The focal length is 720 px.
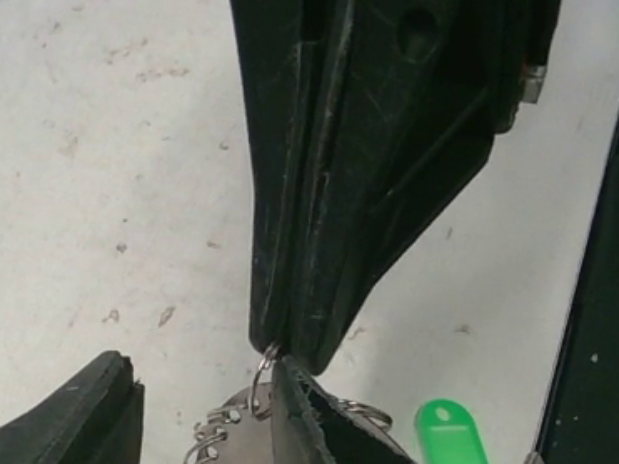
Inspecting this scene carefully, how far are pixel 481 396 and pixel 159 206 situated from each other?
170mm

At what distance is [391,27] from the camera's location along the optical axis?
141 millimetres

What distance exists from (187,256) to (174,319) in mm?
34

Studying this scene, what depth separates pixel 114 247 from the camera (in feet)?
1.08

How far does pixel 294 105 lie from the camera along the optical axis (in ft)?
0.51

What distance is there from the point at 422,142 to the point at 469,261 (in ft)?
0.55

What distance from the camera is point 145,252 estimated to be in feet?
1.08

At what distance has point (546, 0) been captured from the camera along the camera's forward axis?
0.18m

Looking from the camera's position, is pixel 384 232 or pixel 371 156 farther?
pixel 384 232

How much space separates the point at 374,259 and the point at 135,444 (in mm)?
73

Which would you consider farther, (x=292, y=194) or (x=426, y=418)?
(x=426, y=418)

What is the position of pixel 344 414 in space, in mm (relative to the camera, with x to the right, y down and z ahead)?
(5, 27, 105)

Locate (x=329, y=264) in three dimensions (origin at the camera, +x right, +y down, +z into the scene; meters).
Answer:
(0.004, 0.007, 0.159)

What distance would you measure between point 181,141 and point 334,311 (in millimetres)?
230

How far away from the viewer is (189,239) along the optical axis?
33.3cm

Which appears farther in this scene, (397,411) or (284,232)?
(397,411)

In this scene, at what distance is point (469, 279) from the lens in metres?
0.32

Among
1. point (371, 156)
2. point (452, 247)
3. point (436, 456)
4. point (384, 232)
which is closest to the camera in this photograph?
point (371, 156)

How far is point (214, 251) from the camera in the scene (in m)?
0.33

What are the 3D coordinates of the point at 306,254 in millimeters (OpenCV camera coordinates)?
(-1, 5, 162)

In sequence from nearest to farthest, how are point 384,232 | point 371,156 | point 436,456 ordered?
point 371,156
point 384,232
point 436,456

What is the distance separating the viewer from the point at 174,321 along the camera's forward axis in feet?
1.01

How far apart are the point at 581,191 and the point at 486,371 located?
11.0 centimetres
